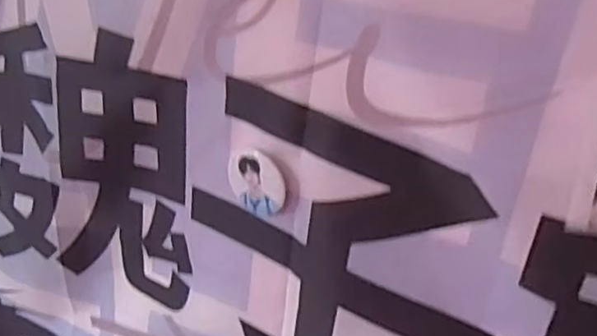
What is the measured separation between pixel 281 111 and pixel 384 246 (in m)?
0.127

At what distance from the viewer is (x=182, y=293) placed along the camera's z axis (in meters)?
0.594

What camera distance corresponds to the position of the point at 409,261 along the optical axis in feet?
1.574

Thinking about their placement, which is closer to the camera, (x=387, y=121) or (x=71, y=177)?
(x=387, y=121)

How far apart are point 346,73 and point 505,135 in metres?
0.109

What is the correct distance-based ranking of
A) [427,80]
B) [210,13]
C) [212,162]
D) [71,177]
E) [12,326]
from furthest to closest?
[12,326] > [71,177] > [212,162] > [210,13] > [427,80]

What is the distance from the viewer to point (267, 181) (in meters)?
0.493

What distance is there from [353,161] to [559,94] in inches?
5.45

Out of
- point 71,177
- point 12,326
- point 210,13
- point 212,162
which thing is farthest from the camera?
point 12,326

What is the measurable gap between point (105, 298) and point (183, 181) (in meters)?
0.195

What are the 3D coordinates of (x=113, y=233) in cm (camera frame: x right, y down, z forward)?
(-18.5, 6.6, 59.9)

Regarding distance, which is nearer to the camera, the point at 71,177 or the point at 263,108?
the point at 263,108

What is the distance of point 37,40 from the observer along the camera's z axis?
53.8 centimetres

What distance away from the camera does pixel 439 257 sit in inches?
18.56

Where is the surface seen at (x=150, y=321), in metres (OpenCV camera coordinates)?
(-0.154, 0.159, 0.625)

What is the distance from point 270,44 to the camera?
18.28 inches

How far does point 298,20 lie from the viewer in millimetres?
450

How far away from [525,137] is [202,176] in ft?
0.832

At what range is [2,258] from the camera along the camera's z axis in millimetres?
673

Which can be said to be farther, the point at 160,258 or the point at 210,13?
the point at 160,258

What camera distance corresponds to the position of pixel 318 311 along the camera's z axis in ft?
1.705

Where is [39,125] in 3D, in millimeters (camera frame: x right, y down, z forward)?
(-244, -41, 559)

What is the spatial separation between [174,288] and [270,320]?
0.340ft
